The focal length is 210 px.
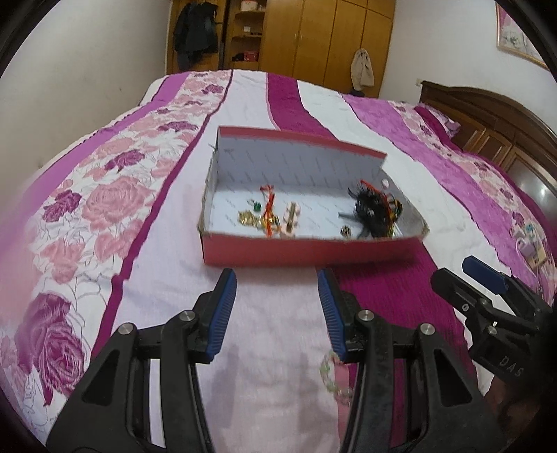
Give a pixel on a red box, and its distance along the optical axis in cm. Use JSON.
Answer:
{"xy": [306, 249], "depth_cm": 19.3}

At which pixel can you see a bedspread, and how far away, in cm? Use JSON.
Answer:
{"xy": [115, 209], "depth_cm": 23.5}

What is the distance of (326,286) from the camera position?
10.1 centimetres

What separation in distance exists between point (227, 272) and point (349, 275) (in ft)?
0.496

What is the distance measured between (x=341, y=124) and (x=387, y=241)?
2.296 ft

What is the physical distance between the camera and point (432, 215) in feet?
1.087

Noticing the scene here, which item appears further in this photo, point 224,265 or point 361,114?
point 361,114

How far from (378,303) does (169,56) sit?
3.497 m

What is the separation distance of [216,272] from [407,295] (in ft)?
0.695

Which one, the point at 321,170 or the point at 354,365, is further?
the point at 321,170

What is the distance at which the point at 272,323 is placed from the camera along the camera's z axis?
167 mm

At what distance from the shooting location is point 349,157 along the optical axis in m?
0.313

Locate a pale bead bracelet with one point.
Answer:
(332, 378)

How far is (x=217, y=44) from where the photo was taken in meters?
1.989

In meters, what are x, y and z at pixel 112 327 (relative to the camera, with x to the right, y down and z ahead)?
(-0.140, 0.092, 0.128)

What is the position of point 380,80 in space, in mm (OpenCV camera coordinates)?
(1383, -1838, 2094)

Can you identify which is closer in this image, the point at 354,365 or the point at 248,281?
the point at 354,365

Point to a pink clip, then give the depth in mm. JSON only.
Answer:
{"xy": [291, 220], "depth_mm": 253}

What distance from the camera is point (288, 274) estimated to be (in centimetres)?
20.7

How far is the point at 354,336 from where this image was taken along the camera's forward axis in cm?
6.9

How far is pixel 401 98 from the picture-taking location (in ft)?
5.938

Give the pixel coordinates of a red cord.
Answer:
[266,218]
